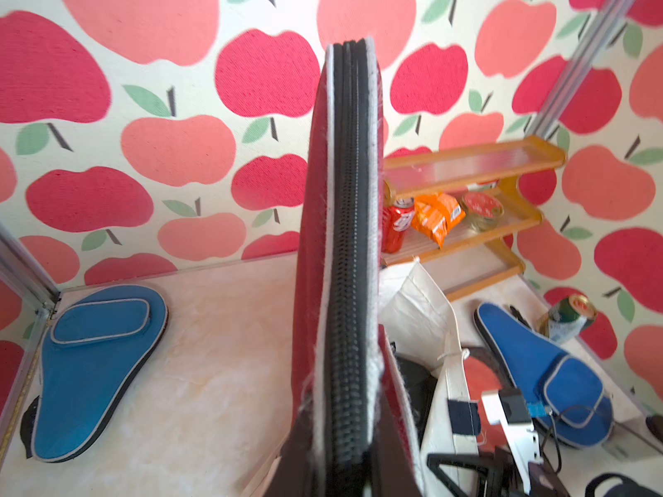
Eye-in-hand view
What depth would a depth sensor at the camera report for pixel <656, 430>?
454 millimeters

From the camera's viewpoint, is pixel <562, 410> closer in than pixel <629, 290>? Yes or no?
yes

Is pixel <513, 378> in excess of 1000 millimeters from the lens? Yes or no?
no

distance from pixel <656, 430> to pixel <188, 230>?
925 millimeters

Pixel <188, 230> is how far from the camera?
629 millimeters

